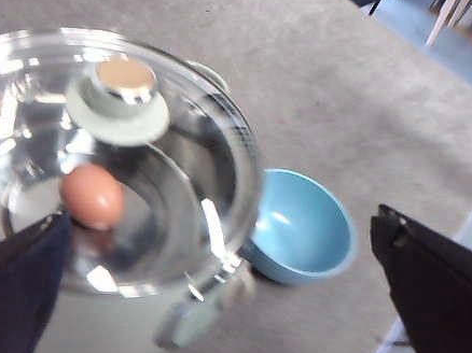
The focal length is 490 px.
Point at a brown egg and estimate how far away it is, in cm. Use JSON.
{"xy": [93, 196], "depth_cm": 37.9}
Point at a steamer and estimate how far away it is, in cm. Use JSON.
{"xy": [119, 339], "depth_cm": 30.7}
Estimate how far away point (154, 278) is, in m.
0.291
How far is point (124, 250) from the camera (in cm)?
41.5
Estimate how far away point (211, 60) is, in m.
0.704
